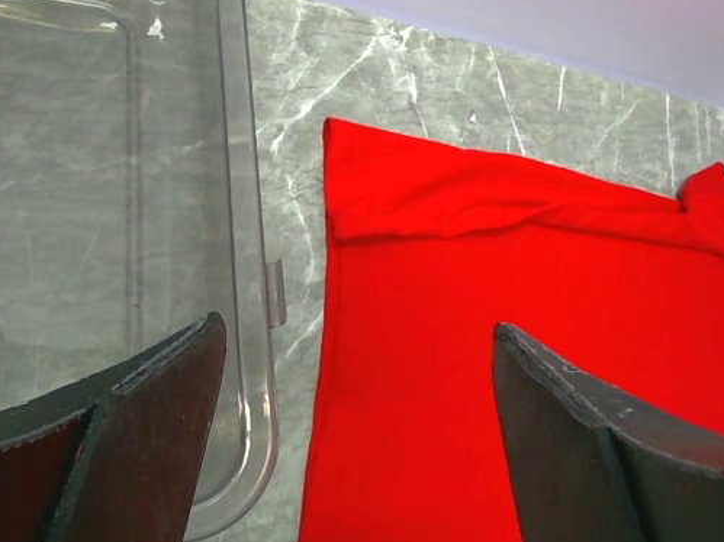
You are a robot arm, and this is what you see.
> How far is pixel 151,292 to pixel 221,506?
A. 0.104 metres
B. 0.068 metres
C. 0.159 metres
C. 0.159 metres
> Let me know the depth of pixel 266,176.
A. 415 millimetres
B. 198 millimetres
A. 415 millimetres
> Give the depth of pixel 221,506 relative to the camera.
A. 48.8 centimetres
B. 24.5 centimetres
B. 24.5 centimetres
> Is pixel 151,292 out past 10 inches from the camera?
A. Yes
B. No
A. Yes
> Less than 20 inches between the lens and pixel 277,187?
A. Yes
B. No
A. Yes
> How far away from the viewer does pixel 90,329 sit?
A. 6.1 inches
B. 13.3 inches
B. 13.3 inches
